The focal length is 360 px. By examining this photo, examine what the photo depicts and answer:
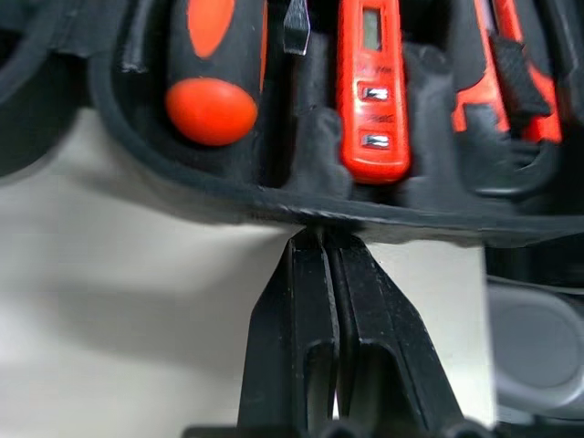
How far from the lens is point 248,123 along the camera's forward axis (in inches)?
3.88

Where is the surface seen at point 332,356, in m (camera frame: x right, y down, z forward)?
(0.007, 0.023, 0.059)

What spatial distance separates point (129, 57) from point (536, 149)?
0.401 feet

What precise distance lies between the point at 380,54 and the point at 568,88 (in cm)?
6.9

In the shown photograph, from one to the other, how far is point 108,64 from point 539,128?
12.8cm

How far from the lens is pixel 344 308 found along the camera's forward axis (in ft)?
0.208

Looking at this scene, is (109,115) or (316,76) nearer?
(109,115)

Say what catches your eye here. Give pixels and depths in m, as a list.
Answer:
- screwdriver handle [215, 82]: 0.086 m

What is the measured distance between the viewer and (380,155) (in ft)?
0.317

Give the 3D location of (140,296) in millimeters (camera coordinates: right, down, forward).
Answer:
(-40, 20, 95)

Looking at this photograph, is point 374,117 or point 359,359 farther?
point 374,117

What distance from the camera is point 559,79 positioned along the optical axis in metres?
0.122

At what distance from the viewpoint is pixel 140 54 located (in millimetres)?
86

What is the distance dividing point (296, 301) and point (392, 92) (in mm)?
68

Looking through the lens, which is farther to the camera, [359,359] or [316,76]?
[316,76]

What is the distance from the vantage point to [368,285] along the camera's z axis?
69mm

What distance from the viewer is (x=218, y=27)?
0.292ft

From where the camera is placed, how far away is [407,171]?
98mm
